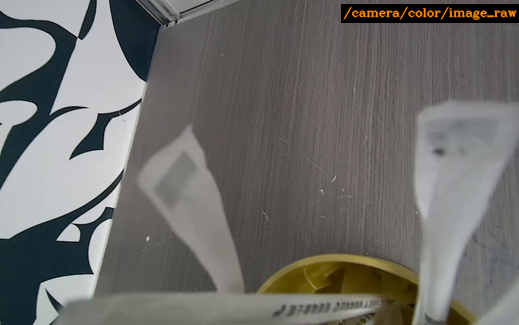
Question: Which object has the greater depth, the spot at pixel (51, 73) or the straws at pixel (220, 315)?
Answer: The spot at pixel (51, 73)

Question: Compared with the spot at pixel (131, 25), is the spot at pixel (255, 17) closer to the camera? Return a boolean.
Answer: True

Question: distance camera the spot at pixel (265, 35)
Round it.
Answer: About 15 inches

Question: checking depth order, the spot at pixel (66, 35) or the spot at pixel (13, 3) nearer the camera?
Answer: The spot at pixel (13, 3)

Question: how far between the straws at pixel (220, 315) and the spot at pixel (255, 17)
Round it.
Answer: About 17 inches

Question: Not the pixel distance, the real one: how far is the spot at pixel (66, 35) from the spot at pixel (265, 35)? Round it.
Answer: About 13 inches

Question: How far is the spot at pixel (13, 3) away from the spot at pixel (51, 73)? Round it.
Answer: About 4 inches

